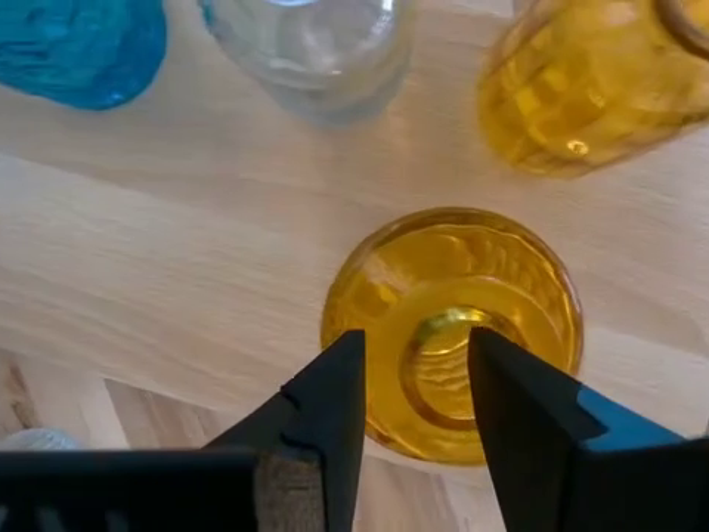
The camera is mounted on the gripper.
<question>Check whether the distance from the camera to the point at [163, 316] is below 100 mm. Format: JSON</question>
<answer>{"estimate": false}</answer>
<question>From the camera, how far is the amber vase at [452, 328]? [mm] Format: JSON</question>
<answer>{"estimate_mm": 114}</answer>
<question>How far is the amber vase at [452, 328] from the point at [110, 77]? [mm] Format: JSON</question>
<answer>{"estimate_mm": 159}</answer>
